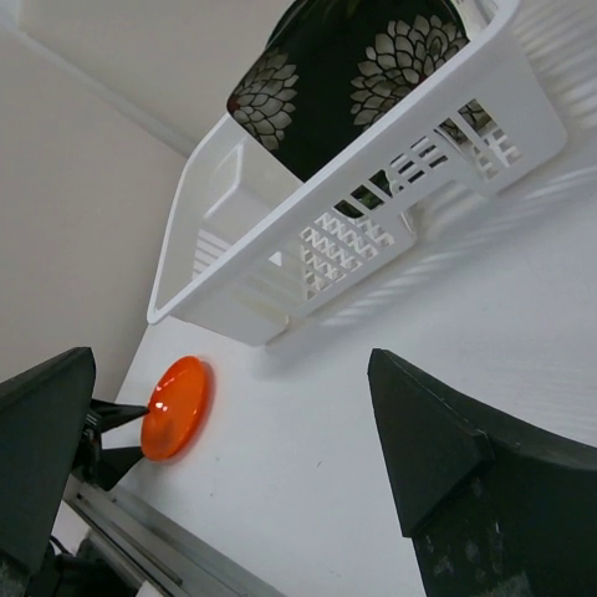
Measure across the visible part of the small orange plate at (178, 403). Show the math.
Physical size ~ 14.6 cm
Edges: (156, 460), (196, 357)
Apparent size = sqrt((196 - 156)**2 + (460 - 357)**2) = 110 px
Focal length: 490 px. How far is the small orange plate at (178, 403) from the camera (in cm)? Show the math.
Depth = focal length * physical size / apparent size = 490 * 14.6 / 110 = 65.0 cm
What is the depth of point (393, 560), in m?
0.338
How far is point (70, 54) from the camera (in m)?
0.945
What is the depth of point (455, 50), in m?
0.408
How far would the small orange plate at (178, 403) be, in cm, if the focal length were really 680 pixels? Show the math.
Depth = focal length * physical size / apparent size = 680 * 14.6 / 110 = 90.3 cm
